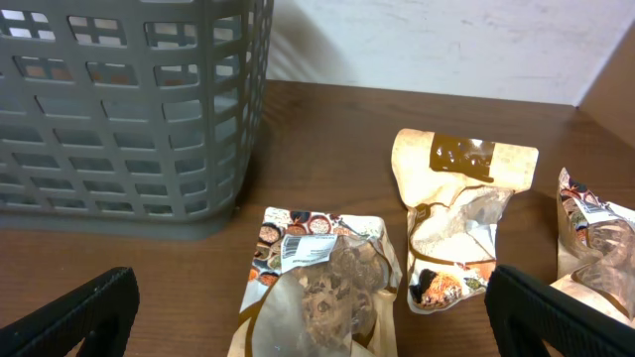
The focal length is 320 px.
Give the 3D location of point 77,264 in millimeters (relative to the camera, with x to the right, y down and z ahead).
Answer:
(-195, 72, 263)

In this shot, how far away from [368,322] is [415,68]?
0.492 meters

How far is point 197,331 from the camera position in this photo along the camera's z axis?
0.757 feet

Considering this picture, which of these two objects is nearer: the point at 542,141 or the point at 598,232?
the point at 598,232

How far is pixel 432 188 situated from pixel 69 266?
34.1 centimetres

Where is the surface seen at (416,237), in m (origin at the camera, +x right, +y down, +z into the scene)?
(0.096, 0.057, 0.304)

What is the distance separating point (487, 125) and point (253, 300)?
474 millimetres

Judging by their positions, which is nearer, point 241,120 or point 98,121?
point 98,121

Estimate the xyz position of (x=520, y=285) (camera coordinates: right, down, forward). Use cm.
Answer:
(5.2, 2.7, 8.1)

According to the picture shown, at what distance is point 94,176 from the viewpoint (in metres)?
0.223

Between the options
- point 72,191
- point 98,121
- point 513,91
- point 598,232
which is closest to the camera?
point 98,121

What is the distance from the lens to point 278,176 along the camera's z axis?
0.377 m

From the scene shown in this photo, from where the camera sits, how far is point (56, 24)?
0.150 m

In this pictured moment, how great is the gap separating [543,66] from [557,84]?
0.174ft

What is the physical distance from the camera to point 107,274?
85mm

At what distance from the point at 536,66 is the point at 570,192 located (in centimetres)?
36.6

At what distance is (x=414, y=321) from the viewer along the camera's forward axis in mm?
252

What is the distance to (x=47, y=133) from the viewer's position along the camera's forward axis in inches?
7.67

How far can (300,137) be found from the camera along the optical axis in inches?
17.67

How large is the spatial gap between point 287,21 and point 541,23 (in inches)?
16.88

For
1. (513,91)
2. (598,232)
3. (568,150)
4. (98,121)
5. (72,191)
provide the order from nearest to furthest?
1. (98,121)
2. (72,191)
3. (598,232)
4. (568,150)
5. (513,91)

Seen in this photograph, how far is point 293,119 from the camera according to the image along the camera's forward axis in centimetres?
48.5

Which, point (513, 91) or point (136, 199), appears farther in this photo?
point (513, 91)
